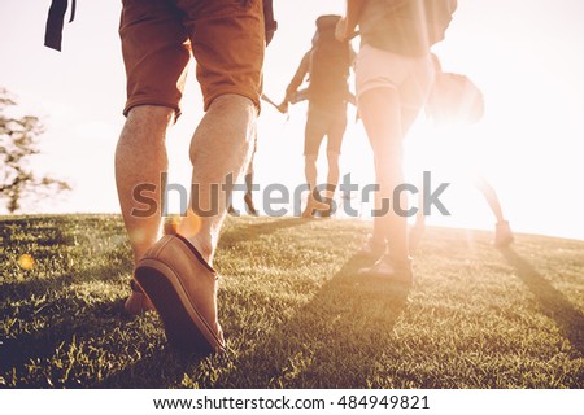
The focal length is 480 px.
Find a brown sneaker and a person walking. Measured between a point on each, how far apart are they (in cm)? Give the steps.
Brown sneaker: pixel (182, 293), depth ~ 89.5 cm
Person walking: pixel (323, 108), depth ~ 403.0 cm
Offset in the image plane ~ 109.9 cm
Depth offset = 403.0 - 89.5 = 313.5 cm
Total distance = sqrt(offset in the image plane**2 + depth offset**2) = sqrt(109.9**2 + 313.5**2) = 332.2 cm
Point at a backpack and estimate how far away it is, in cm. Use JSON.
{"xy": [328, 64], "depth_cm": 404.4}
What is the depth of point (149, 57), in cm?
116.1
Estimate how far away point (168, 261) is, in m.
0.89
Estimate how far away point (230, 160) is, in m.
1.03
